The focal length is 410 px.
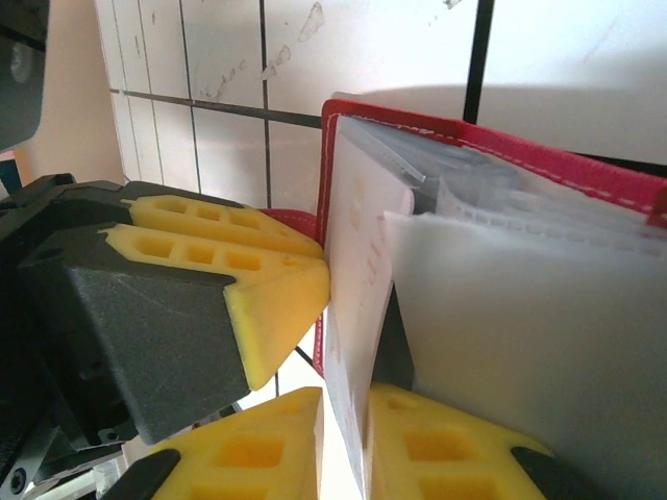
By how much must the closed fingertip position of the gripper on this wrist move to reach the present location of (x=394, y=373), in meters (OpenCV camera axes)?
(0.012, -0.007, 0.003)

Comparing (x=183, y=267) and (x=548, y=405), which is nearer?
(x=548, y=405)

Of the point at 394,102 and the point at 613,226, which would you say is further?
the point at 394,102

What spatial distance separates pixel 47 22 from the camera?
112 mm

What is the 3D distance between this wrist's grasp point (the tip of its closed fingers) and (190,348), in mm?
41

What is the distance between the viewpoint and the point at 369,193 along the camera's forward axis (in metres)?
0.094

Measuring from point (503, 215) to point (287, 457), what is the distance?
53mm

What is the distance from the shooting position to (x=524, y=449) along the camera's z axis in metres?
0.061

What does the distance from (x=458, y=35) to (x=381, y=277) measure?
0.054 metres

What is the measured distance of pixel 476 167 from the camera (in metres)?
0.083

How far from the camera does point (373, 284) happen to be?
0.301 ft

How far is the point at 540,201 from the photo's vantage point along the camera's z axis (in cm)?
7.3

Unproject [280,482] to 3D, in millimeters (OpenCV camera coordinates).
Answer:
(-7, 31, 55)

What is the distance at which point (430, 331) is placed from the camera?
0.081 metres

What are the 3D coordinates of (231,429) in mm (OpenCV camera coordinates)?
(-17, 30, 70)

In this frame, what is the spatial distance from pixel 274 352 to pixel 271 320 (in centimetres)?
1.1

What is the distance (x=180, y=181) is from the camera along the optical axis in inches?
11.62

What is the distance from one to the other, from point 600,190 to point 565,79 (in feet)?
0.068

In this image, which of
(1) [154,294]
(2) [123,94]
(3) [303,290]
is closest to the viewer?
(1) [154,294]

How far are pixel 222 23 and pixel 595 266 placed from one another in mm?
184

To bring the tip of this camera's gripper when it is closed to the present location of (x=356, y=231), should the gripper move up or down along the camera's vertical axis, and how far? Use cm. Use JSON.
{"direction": "up", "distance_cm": 4.0}

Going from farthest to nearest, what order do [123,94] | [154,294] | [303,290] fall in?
1. [123,94]
2. [303,290]
3. [154,294]

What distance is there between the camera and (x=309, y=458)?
0.062 meters

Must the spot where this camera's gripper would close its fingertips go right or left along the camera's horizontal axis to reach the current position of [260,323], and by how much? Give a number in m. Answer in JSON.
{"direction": "left", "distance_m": 0.021}

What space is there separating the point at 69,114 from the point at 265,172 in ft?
1.546

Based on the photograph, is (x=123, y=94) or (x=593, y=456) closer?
(x=593, y=456)

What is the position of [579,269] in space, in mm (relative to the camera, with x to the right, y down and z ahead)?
(37, 2, 61)
